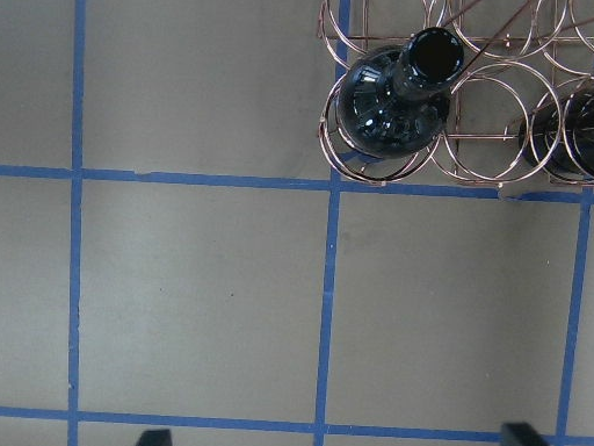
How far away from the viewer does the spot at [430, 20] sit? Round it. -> 49cm.
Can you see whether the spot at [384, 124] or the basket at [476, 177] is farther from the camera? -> The basket at [476, 177].
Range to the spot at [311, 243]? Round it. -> 51cm.
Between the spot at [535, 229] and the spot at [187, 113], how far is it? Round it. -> 35cm.
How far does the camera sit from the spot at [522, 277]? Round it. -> 51cm.
